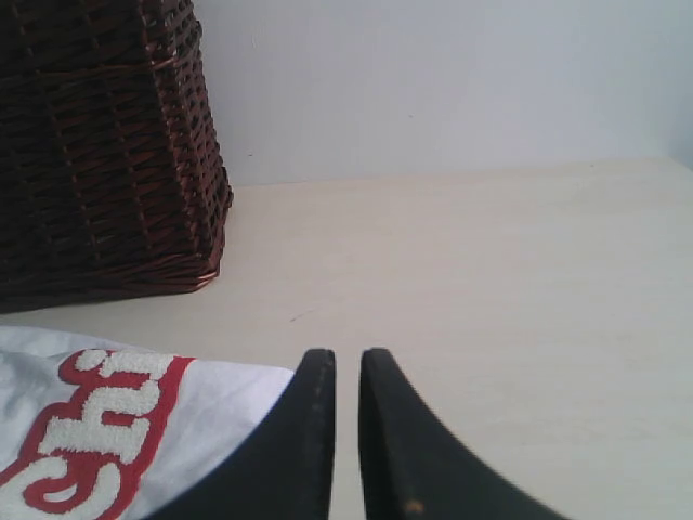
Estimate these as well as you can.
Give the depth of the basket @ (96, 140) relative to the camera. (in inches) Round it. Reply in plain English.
In this image, the depth of the basket @ (96, 140) is roughly 17 in.
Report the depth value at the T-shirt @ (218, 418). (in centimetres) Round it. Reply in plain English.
The estimated depth of the T-shirt @ (218, 418) from the camera is 33 cm.
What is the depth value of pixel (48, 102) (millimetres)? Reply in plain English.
From where the picture was taken, pixel (48, 102) is about 410 mm away.
